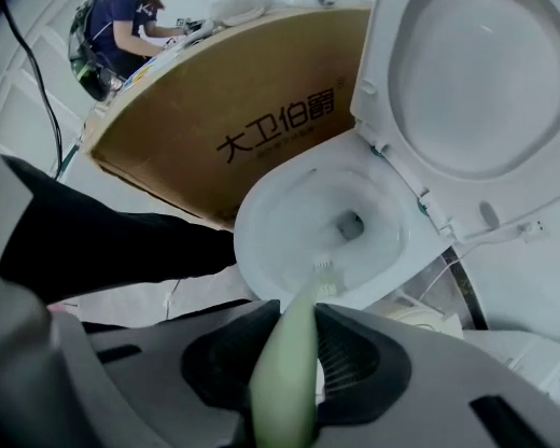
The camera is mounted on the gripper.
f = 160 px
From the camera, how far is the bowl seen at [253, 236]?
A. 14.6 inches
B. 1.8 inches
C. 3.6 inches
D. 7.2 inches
A
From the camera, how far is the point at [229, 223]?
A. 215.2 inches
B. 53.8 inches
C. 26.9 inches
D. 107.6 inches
C
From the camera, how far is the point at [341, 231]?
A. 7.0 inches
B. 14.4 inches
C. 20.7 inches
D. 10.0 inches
C
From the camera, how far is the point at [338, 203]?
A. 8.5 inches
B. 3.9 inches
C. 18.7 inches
C
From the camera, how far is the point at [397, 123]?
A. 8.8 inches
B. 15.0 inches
A
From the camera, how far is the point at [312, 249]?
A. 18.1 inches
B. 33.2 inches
A
